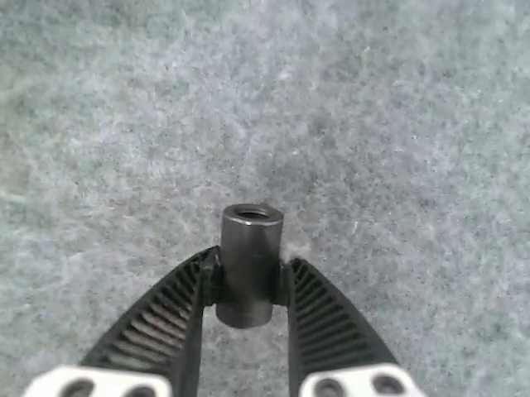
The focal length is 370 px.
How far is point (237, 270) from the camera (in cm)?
11.8
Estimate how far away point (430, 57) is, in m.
0.154
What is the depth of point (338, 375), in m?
0.075
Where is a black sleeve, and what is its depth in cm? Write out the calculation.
Position in the image: (250, 243)
Opposite edges: (246, 328), (253, 203)
Size in the image = √((253 − 246)² + (328 − 203)²) = 125 px
Real size ≈ 4.2 cm
Distance from the camera = focal length × real size / size in the image = 370 × 4.2 / 125 = 12.4 cm
